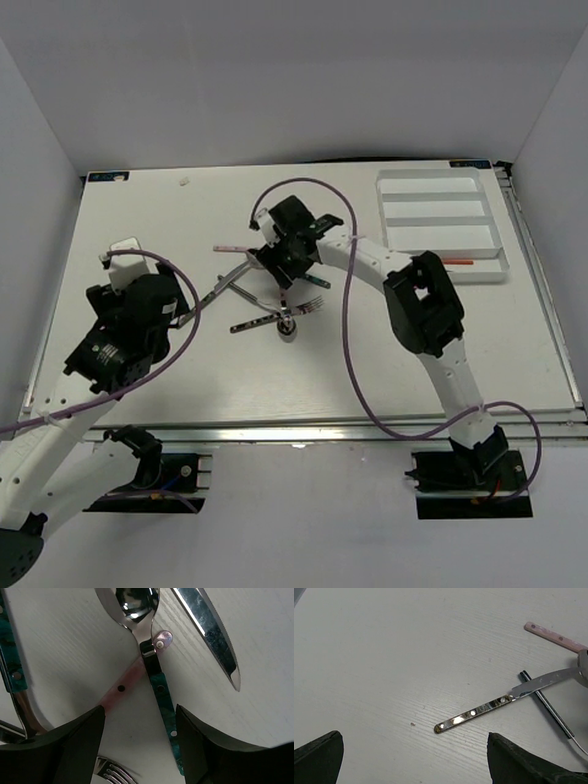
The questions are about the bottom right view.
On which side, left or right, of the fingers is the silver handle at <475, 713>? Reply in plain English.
Right, as far as I can tell.
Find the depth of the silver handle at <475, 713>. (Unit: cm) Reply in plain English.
About 36.8 cm.
